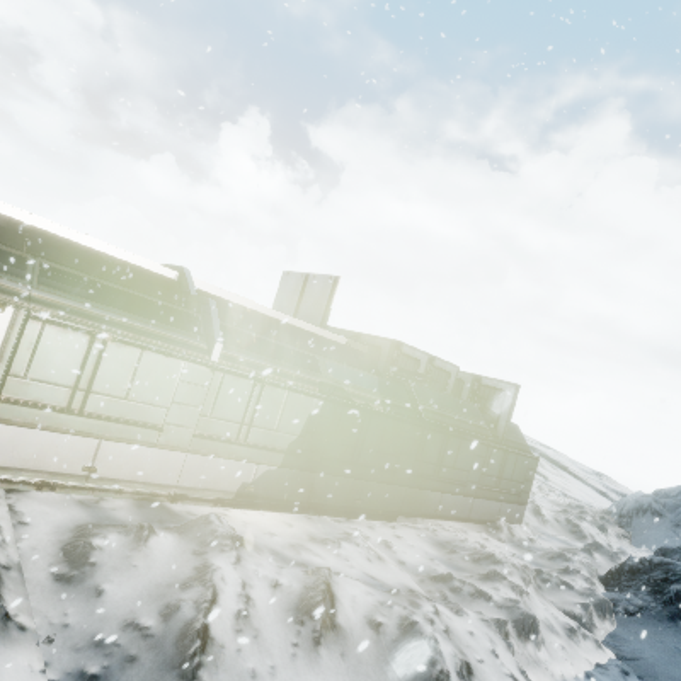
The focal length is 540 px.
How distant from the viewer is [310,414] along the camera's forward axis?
1300cm

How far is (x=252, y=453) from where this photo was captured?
475 inches

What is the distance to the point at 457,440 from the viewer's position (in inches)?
673

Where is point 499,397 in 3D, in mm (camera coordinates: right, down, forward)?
(5716, 2063, 20017)

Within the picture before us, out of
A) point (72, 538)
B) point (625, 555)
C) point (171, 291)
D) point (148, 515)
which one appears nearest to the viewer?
point (72, 538)

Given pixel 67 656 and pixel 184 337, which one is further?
pixel 184 337

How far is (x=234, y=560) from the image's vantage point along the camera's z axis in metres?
8.57

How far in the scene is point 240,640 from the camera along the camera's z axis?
23.9ft

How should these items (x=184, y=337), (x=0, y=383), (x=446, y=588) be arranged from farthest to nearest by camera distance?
1. (x=446, y=588)
2. (x=184, y=337)
3. (x=0, y=383)

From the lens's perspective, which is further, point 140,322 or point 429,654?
point 140,322

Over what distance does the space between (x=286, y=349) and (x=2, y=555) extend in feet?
41.2

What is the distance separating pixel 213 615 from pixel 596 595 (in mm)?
12048

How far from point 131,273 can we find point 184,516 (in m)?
5.52

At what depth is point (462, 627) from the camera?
9870mm

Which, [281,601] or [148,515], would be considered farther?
[148,515]

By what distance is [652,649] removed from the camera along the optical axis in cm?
1389

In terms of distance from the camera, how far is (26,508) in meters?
8.58

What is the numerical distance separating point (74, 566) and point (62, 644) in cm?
132

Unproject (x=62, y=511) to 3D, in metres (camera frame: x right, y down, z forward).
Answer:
(-4.56, 2.80, 8.82)

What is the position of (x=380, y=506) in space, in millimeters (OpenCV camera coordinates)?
(1069, 4564, 15179)

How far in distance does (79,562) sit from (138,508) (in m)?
2.49

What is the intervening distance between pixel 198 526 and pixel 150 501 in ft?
6.73

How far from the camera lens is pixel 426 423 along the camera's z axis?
16.4 meters
